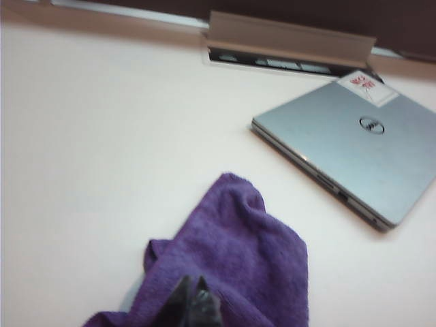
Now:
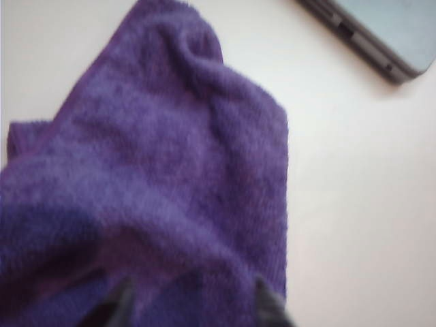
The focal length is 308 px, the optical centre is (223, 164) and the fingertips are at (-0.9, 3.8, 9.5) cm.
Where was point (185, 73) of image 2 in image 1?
[244, 217]
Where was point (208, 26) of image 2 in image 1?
[258, 192]
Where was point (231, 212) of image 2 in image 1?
[272, 305]
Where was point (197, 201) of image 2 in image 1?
[250, 296]
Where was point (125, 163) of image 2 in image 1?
[208, 267]
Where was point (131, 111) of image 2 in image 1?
[213, 236]
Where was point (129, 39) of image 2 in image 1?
[212, 197]
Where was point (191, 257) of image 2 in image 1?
[249, 322]
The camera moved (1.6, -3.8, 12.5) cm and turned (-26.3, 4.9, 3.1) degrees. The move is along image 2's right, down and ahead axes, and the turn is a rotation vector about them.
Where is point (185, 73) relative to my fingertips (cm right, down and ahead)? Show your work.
Same point in image 1: (244, 217)
Lens distortion: small
Without the rotation = (244, 217) rotated by (26.3, -4.9, -3.1) degrees = (216, 72)
Disparity in x = 216 - 185 = 31 px
Pixels from centre = 216 - 223 = -7 px
Depth = (focal length * move right - pixels from centre * move ahead) / disparity = (308 * 1.6 - (-7) * 12.5) / 31 = (492.8 - (-87.5)) / 31 = 580.3 / 31 = 18.7 cm
Right of the camera = (x - centre x) * depth / focal length = (185 - 223) * 18.7 / 308 = -2.3 cm
Down from the camera = (y - centre y) * depth / focal length = (73 - 164) * 18.7 / 308 = -5.5 cm
Offset = (right, down, depth) - fingertips = (-2.3, -5.5, 18.7) - (-0.9, 3.8, 9.5) = (-1.4, -9.3, 9.2) cm
Would the fingertips close on that exact spot? no
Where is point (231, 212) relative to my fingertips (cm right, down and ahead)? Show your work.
Same point in image 1: (272, 305)
Lens distortion: small
Without the rotation = (272, 305) rotated by (26.3, -4.9, -3.1) degrees = (245, 152)
Disparity in y = 152 - 212 = -60 px
Pixels from centre = 152 - 164 = -12 px
Depth = (focal length * move down - pixels from centre * move ahead) / disparity = (308 * (-3.8) - (-12) * 12.5) / (-60) = (-1170.4 - (-150)) / (-60) = -1020.4 / (-60) = 17.0 cm
Right of the camera = (x - centre x) * depth / focal length = (231 - 223) * 17.0 / 308 = 0.4 cm
Down from the camera = (y - centre y) * depth / focal length = (212 - 164) * 17.0 / 308 = 2.6 cm
Offset = (right, down, depth) - fingertips = (0.4, 2.6, 17.0) - (-0.9, 3.8, 9.5) = (1.3, -1.2, 7.5) cm
Would the fingertips close on that exact spot? no
